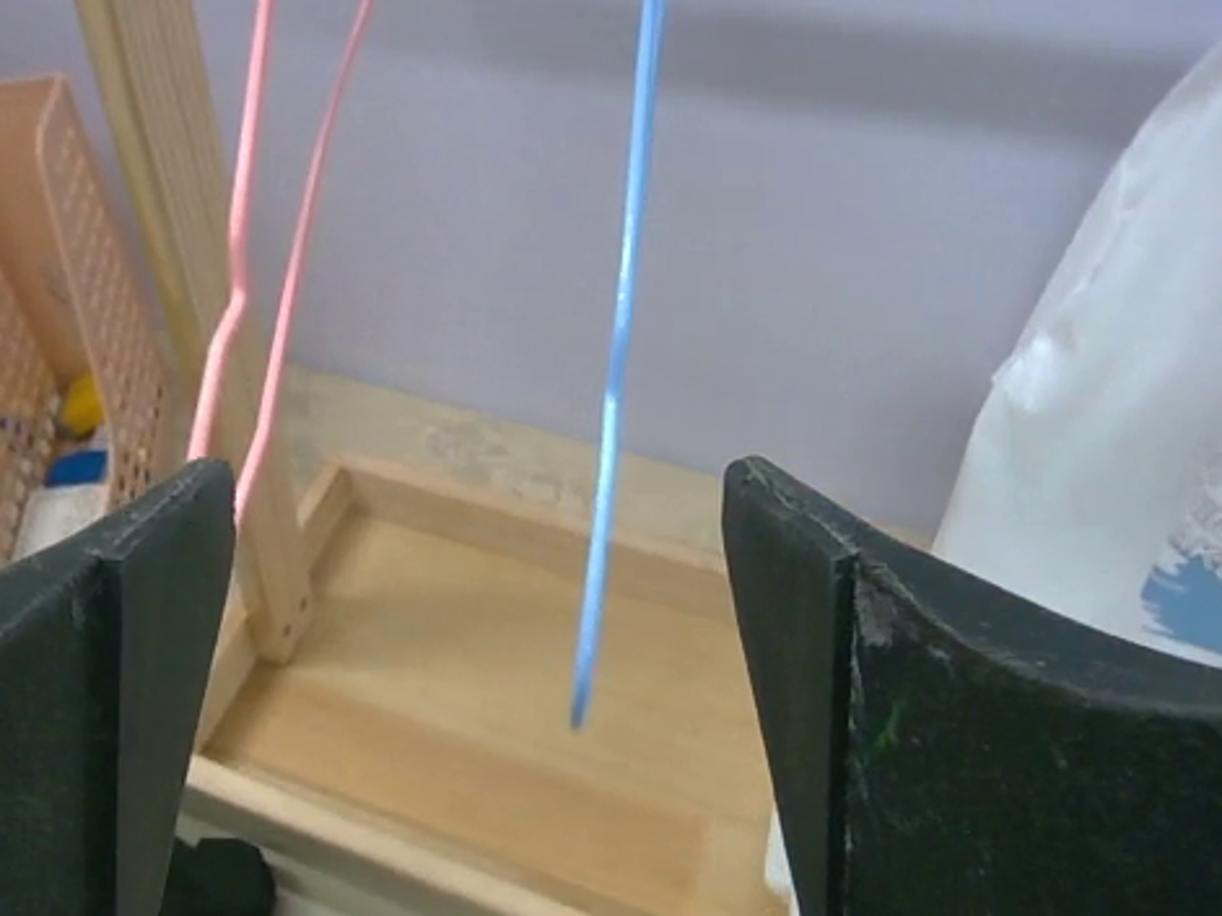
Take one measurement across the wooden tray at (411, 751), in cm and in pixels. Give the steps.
Real size ≈ 23.1 cm
Opposite edges: (470, 913), (585, 530)
Size in pixels = √((585 − 470)² + (913 − 530)²) = 400 px
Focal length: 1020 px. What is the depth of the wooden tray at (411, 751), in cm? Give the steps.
Depth = focal length × real size / size in pixels = 1020 × 23.1 / 400 = 58.9 cm
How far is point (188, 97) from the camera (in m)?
0.40
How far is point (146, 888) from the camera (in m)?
0.11
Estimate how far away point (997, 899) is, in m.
0.07
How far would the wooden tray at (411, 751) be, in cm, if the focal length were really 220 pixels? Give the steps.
Depth = focal length × real size / size in pixels = 220 × 23.1 / 400 = 12.7 cm
